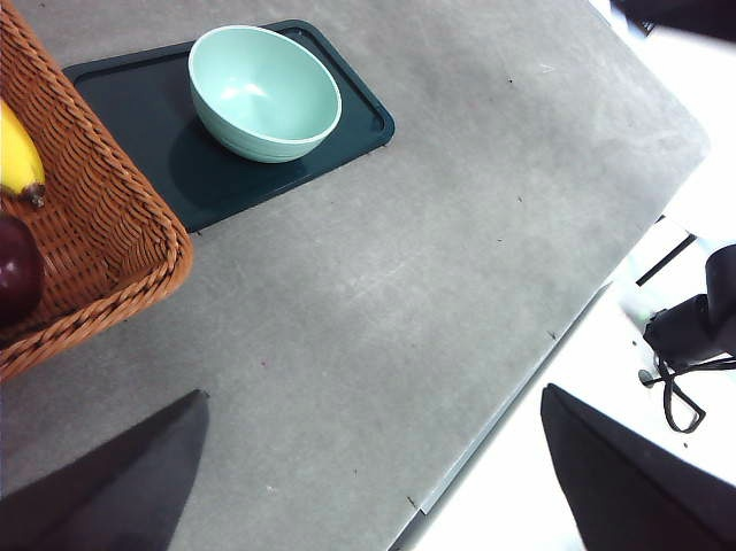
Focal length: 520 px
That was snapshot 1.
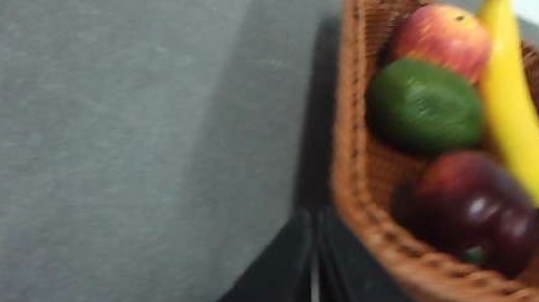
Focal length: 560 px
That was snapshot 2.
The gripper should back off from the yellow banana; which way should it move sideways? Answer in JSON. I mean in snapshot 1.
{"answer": "right"}

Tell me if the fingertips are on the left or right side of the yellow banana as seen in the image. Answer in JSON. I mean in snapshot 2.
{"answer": "left"}

